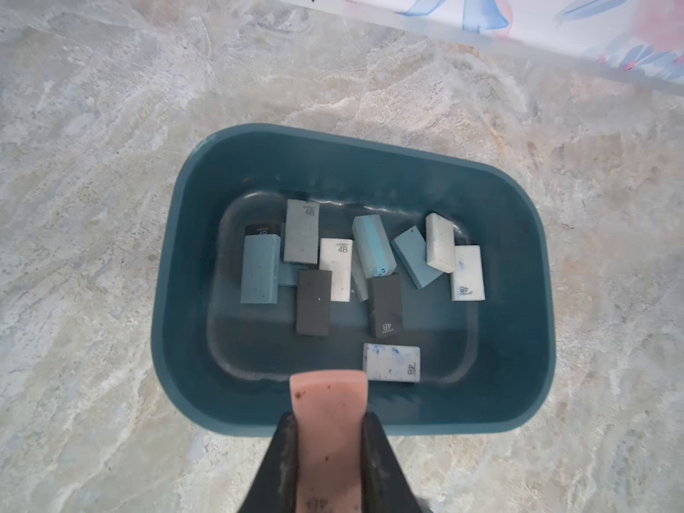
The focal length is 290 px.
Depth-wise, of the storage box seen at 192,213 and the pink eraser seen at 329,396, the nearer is the pink eraser.
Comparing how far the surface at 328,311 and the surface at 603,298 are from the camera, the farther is the surface at 603,298.
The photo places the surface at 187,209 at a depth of 16.2 centimeters.
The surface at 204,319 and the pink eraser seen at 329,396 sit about 13.9 centimeters from each other.
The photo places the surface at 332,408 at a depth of 9.1 centimeters.
